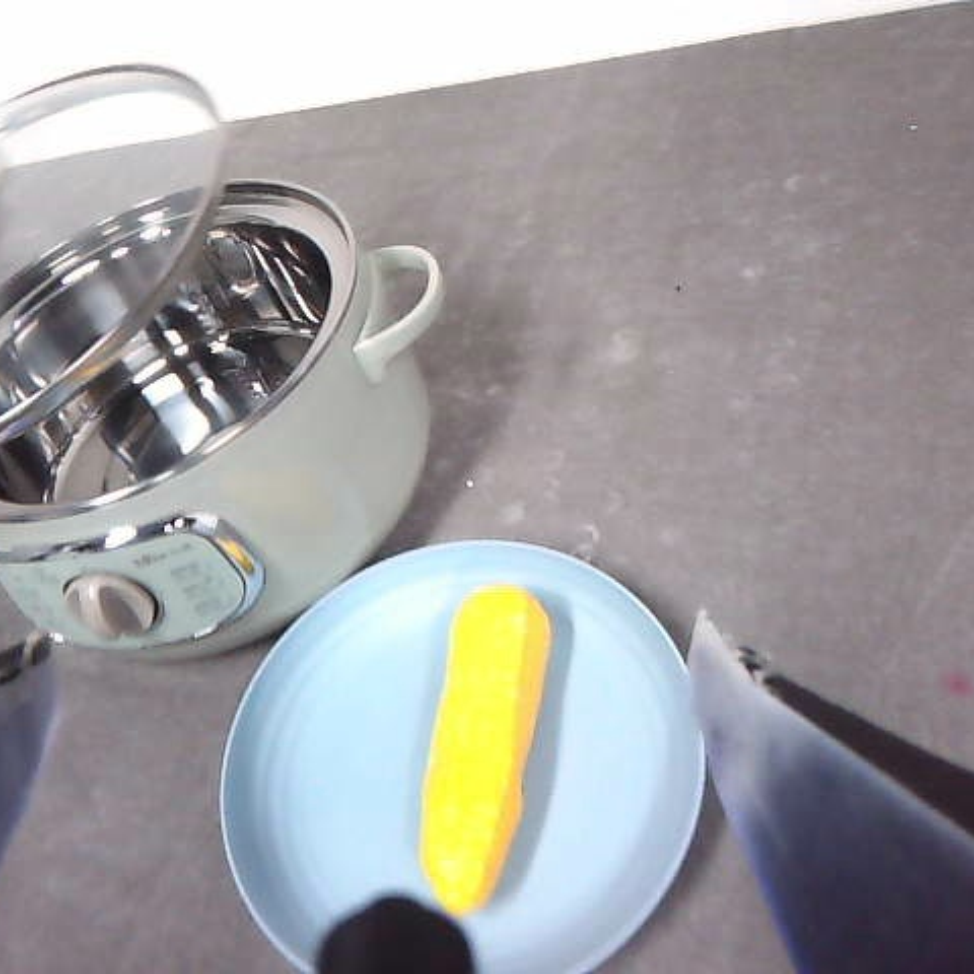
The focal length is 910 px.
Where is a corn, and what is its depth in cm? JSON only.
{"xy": [498, 654], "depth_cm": 37.3}
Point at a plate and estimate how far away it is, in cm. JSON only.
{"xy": [327, 749], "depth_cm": 40.9}
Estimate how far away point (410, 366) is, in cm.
45.8
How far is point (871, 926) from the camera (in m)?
0.094
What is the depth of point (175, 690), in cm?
46.4
